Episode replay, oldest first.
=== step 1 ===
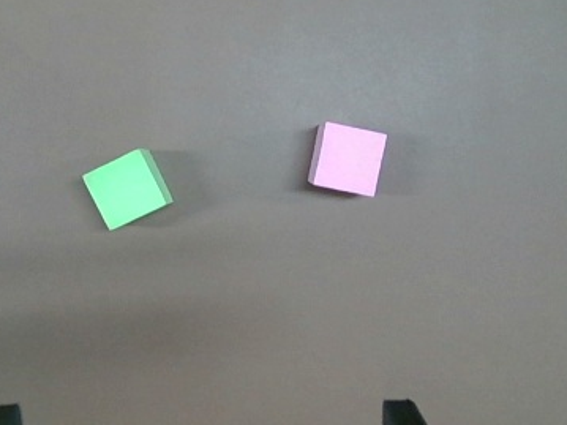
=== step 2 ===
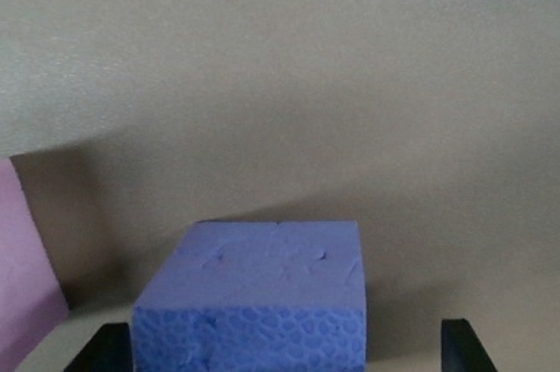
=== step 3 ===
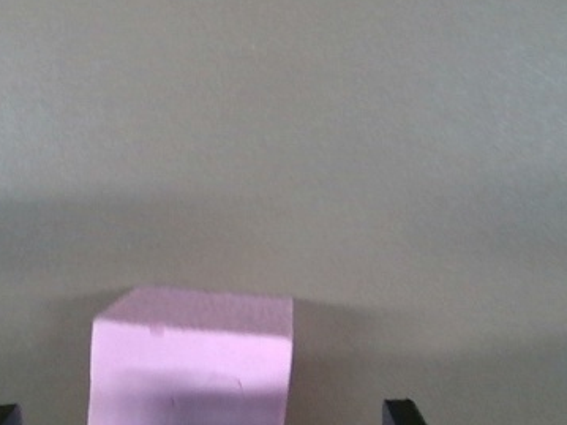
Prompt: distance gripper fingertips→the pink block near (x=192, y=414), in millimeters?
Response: About 18 millimetres.

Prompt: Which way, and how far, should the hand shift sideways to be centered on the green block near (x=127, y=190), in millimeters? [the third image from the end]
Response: 97 millimetres left.

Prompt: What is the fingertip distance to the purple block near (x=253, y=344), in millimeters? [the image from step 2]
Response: About 38 millimetres.

